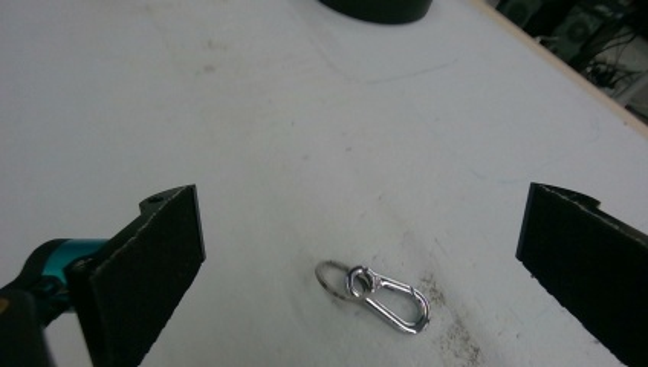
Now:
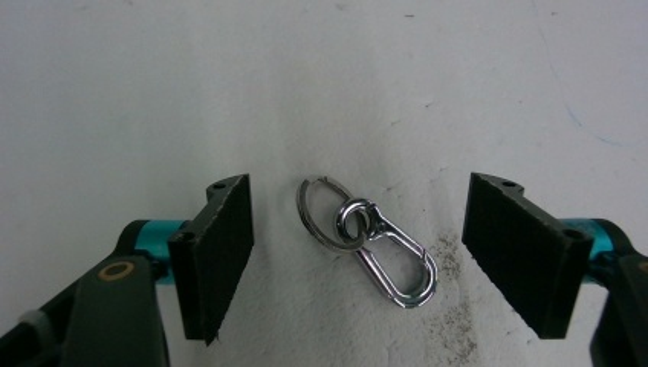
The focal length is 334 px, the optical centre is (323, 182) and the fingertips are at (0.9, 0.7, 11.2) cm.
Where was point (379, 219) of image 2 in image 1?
[374, 275]
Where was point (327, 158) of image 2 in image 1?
[327, 249]
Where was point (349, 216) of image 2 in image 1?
[353, 281]
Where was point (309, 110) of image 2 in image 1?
[305, 223]
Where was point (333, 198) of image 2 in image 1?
[339, 273]
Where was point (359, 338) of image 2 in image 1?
out of view
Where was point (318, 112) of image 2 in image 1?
[311, 222]
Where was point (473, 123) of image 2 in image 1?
[413, 198]
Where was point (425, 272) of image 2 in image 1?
[420, 306]
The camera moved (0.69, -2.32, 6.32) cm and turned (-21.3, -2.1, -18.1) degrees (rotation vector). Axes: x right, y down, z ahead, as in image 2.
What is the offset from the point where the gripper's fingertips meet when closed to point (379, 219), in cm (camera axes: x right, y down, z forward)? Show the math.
Match in image 1: (374, 275)
Lens distortion: small
With the camera's turn undone = (374, 275) rotated by (21.3, 2.1, 18.1) degrees = (373, 163)
Disparity in y = 163 - 219 = -56 px
Pixels from centre = 163 - 182 = -19 px
Depth = (focal length * move down - pixels from centre * move ahead) / disparity = (334 * (-2.32) - (-19) * 6.32) / (-56) = (-774.88 - (-120.08)) / (-56) = -654.8 / (-56) = 11.7 cm
Right of the camera = (x - centre x) * depth / focal length = (379 - 323) * 11.7 / 334 = 2.0 cm
Down from the camera = (y - centre y) * depth / focal length = (219 - 182) * 11.7 / 334 = 1.3 cm
From the fingertips = (right, down, depth) - fingertips = (2.0, 1.3, 11.7) - (0.9, 0.7, 11.2) = (1.1, 0.6, 0.5) cm
Between the fingers? yes
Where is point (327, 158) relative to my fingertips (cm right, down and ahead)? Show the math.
Match in image 1: (327, 249)
Lens distortion: small
With the camera's turn undone = (327, 249) rotated by (21.3, 2.1, 18.1) degrees = (338, 125)
Disparity in y = 125 - 158 = -33 px
Pixels from centre = 125 - 182 = -57 px
Depth = (focal length * move down - pixels from centre * move ahead) / disparity = (334 * (-2.32) - (-57) * 6.32) / (-33) = (-774.88 - (-360.24)) / (-33) = -414.64 / (-33) = 12.6 cm
Right of the camera = (x - centre x) * depth / focal length = (327 - 323) * 12.6 / 334 = 0.2 cm
Down from the camera = (y - centre y) * depth / focal length = (158 - 182) * 12.6 / 334 = -0.9 cm
From the fingertips = (right, down, depth) - fingertips = (0.2, -0.9, 12.6) - (0.9, 0.7, 11.2) = (-0.7, -1.6, 1.4) cm
Between the fingers? no
